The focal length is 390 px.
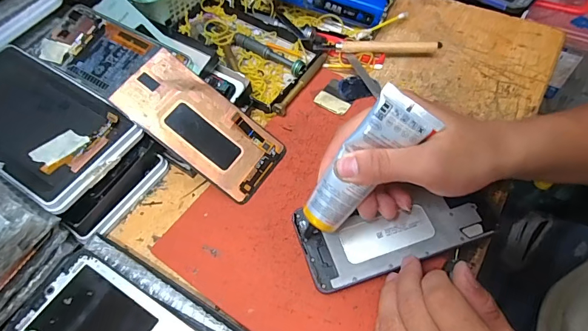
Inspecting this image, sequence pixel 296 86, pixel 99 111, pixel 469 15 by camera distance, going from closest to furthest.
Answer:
pixel 99 111
pixel 296 86
pixel 469 15

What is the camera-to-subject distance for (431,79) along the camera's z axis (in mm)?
406

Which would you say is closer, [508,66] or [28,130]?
[28,130]

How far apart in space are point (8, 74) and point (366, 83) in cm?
34.1

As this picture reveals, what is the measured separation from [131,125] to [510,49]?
38.8cm

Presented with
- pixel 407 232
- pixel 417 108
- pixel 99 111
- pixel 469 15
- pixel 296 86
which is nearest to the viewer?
pixel 417 108

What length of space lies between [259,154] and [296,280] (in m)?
0.116

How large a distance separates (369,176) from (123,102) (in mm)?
213

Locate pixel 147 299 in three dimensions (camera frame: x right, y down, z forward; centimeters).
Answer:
(-10.7, 9.8, 28.5)

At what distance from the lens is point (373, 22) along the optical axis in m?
0.430

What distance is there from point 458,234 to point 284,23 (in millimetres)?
288

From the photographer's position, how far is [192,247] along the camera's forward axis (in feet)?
1.058

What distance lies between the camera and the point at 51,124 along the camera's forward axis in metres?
0.336

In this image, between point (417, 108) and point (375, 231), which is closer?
point (417, 108)

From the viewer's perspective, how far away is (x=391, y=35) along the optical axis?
0.443m

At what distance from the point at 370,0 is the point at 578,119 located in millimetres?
235

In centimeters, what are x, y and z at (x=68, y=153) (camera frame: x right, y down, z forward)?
(-18.5, -1.0, 32.1)

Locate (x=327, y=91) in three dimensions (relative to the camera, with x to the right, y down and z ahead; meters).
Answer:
(0.034, -0.076, 0.400)

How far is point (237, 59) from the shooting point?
43.2cm

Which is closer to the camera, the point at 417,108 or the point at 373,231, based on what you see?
the point at 417,108

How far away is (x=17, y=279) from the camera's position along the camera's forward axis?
0.290 meters

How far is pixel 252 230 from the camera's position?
328mm

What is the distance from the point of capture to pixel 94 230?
32.8 cm
